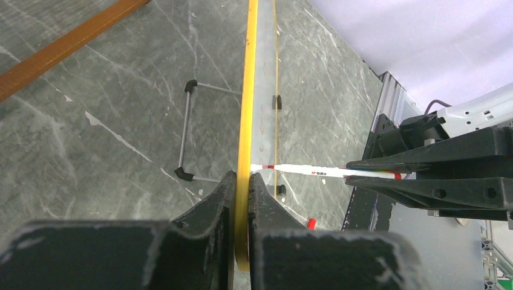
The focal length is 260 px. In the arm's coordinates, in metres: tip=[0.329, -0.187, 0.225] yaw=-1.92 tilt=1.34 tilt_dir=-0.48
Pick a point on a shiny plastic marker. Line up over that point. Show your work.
Shiny plastic marker: pixel (340, 172)
Going straight down, the gripper lands at: (162, 221)
Offset right in the image ≈ 0.131 m
Offset up in the image ≈ 0.038 m
Image right, in the arm's axes = (cos(yaw), sin(yaw)) = (cos(-1.92), sin(-1.92)) = (-0.342, -0.940)
Image up, in the arm's axes = (-sin(yaw), cos(yaw)) = (0.940, -0.342)
Move = offset right · image right + offset up · image up = 0.131 · (-0.342, -0.940) + 0.038 · (0.940, -0.342) = (-0.009, -0.136) m
New position = tip + move = (0.329, -0.187) + (-0.009, -0.136) = (0.320, -0.323) m
Distance to move = √((-0.009)² + (-0.136)²) = 0.136 m
Lined up before the move (within 0.02 m)? 0.136 ≥ 0.02, so no
